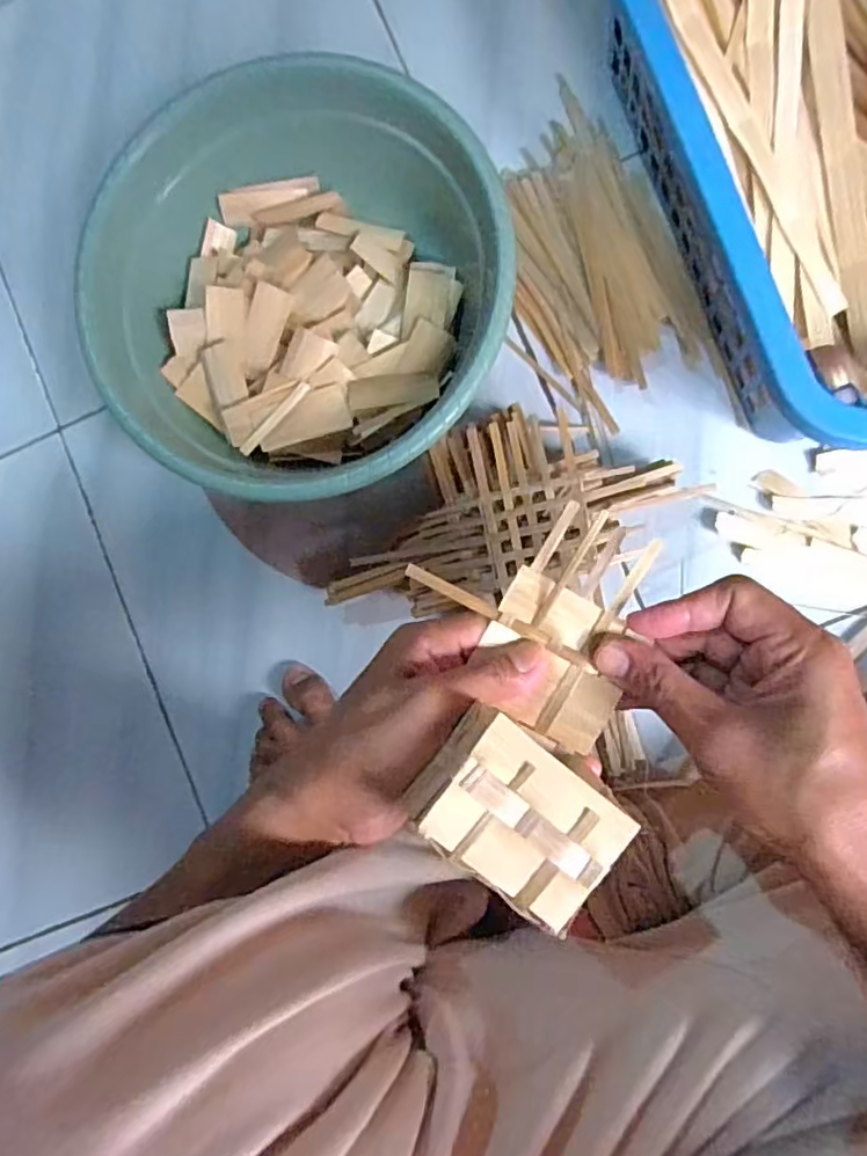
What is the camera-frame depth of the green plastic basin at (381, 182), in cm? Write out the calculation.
Edge pixels: (303, 52), (303, 500)
True span parallel to the image plane ≈ 33.0 cm
Span in pixels = 500 - 52 = 448 px
Focal length ≈ 670 px
Depth = focal length × true span / span in pixels = 670 × 33.0 / 448 = 49.4 cm
